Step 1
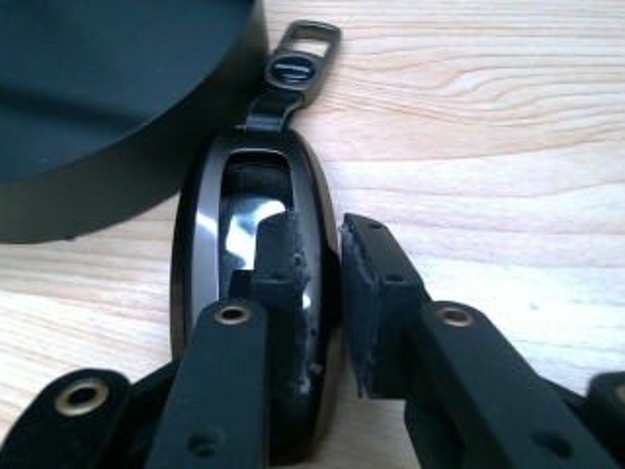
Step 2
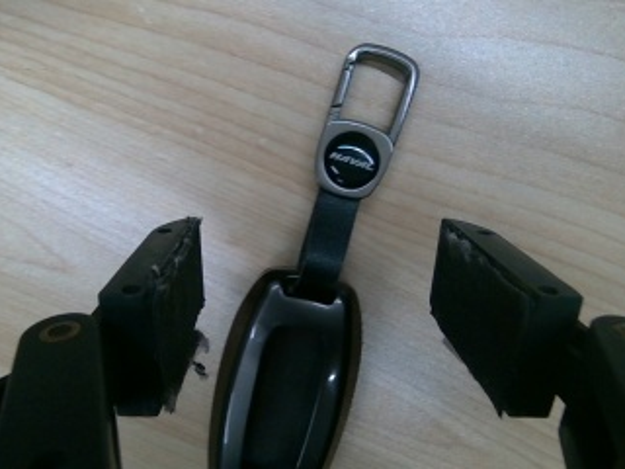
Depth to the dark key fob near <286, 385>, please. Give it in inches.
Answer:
4.9 in
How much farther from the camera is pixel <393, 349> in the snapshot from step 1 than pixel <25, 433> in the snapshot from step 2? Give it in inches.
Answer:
1.1 in
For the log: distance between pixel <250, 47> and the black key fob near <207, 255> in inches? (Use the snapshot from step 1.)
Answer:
3.0 in
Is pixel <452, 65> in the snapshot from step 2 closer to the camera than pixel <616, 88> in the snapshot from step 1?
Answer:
yep
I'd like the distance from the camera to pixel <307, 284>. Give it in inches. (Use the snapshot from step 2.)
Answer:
4.9 in
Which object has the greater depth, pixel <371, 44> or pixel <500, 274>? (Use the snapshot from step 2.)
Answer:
pixel <371, 44>
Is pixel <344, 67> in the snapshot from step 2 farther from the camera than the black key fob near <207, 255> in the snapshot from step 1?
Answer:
yep
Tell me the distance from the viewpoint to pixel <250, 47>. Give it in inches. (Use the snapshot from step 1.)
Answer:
5.1 in
